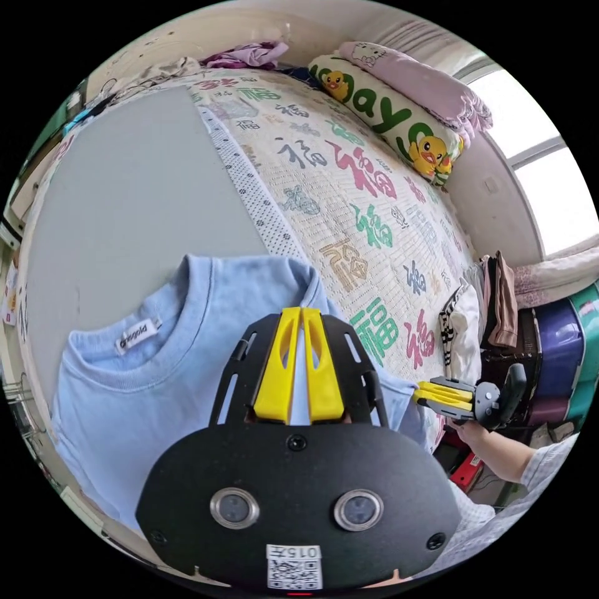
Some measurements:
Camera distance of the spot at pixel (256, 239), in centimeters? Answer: 23.0 centimeters.
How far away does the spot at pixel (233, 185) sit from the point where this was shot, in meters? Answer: 0.235 meters.
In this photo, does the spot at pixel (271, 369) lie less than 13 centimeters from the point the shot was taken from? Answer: Yes.
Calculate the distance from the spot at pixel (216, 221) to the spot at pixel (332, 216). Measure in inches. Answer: 8.2 inches.
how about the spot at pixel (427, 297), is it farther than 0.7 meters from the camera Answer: No.
